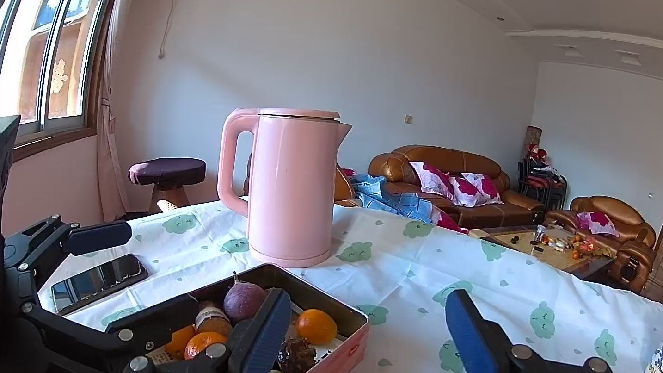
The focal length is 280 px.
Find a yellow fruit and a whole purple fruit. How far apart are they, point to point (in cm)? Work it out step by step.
Yellow fruit: pixel (316, 325), depth ≈ 25.8 cm
Whole purple fruit: pixel (243, 298), depth ≈ 24.6 cm
Offset in the image plane ≈ 7.3 cm
Depth offset = 25.8 − 24.6 = 1.2 cm
Straight-line distance = √(offset in the image plane² + depth offset²) = √(7.3² + 1.2²) = 7.4 cm
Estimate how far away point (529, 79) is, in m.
3.656
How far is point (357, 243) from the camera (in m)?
0.486
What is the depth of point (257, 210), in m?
0.402
